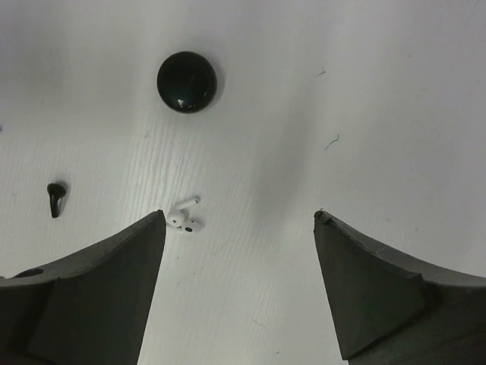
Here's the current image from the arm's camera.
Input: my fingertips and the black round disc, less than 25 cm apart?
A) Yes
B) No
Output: A
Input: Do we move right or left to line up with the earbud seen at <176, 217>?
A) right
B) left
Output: B
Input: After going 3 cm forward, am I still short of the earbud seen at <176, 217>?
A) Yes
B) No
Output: A
